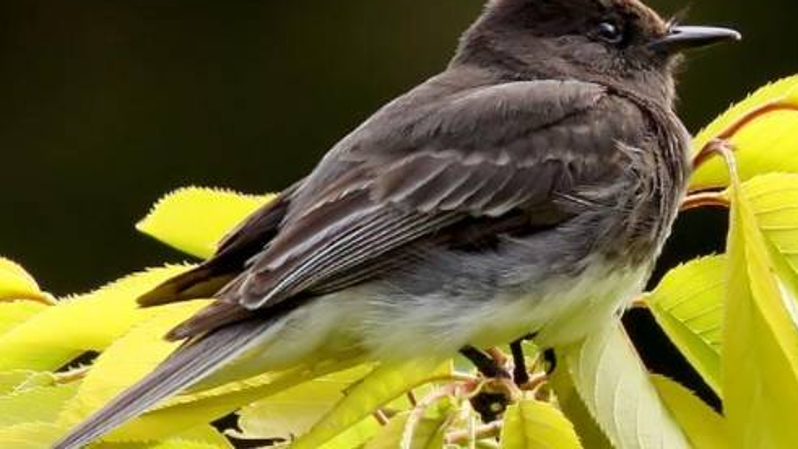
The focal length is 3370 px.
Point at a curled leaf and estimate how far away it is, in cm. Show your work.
Pixel: (197, 217)
Opposite edges: (138, 230), (273, 196)
Size in the image = √((273 - 138)² + (230 - 196)²) = 139 px
True size ≈ 2.1 cm
Depth = focal length · true size / size in the image = 3370 · 2.1 / 139 = 50.9 cm
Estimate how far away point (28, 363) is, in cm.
50.0
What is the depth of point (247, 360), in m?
0.491
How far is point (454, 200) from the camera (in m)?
0.539
